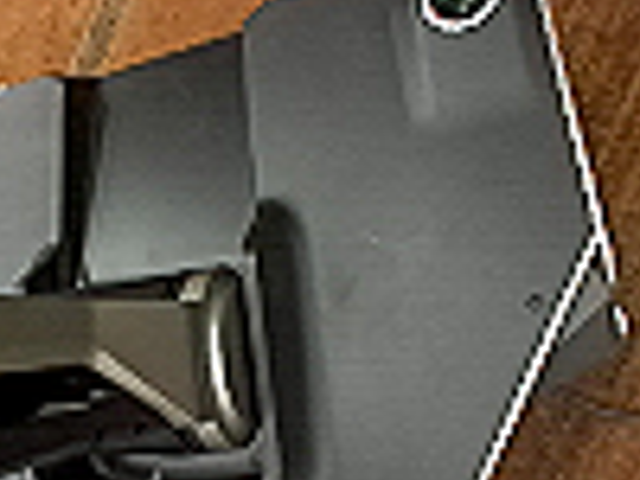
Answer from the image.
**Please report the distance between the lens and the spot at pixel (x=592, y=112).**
65.5 centimeters from the camera.

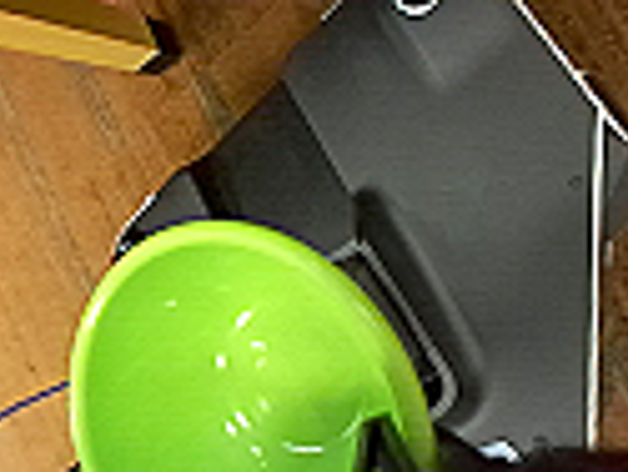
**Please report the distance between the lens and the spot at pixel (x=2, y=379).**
152.4 centimeters from the camera.

